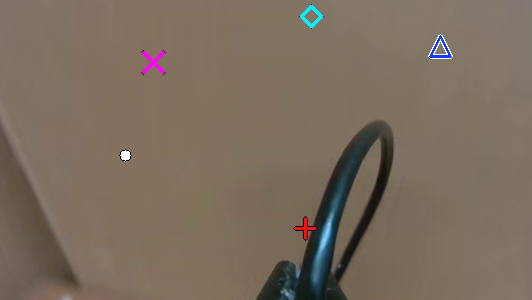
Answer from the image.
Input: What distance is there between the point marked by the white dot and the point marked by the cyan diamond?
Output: The distance separating the point marked by the white dot and the point marked by the cyan diamond is roughly 21.5 centimeters.
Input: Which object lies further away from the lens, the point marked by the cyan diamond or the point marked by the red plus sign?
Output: Between the point marked by the cyan diamond and the point marked by the red plus sign, the more distant from the lens is the point marked by the red plus sign.
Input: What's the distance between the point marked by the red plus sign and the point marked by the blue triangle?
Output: Straight-line distance, the point marked by the red plus sign to the point marked by the blue triangle: 18.7 centimeters.
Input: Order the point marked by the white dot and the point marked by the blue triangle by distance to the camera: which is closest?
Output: From the camera's viewpoint, the closer of the point marked by the white dot and the point marked by the blue triangle is the point marked by the blue triangle.
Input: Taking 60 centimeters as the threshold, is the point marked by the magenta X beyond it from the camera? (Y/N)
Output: N
